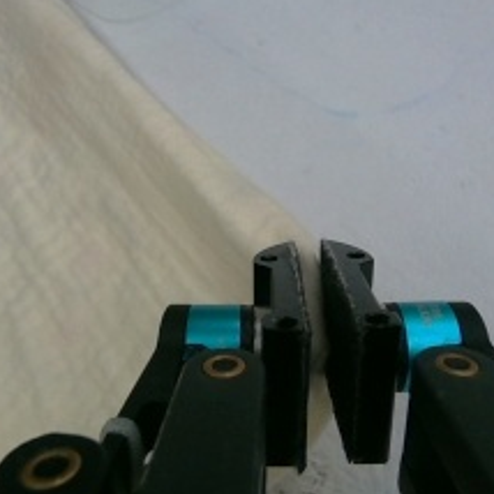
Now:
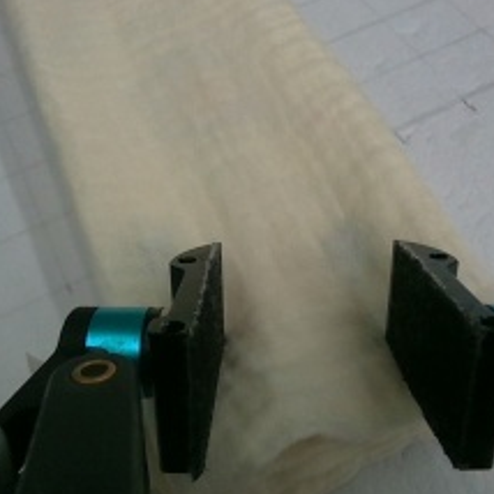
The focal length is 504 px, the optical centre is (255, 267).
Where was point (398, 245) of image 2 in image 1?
on the gripper
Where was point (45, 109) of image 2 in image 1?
out of view
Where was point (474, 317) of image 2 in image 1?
on the gripper
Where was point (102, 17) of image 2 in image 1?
out of view
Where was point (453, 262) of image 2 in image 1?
on the gripper
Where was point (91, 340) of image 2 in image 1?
on the gripper
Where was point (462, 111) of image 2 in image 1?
hidden
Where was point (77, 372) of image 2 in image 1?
on the gripper
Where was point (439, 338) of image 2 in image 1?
on the gripper
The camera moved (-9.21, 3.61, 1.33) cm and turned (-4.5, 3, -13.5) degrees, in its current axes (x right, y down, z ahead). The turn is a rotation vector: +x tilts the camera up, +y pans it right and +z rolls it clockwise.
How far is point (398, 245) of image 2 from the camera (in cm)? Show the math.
In image 1: it moves with the camera, so can't triangulate
Depth: about 9.2 cm
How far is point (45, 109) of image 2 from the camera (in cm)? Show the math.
In image 1: out of view, so can't triangulate
Depth: about 14.6 cm
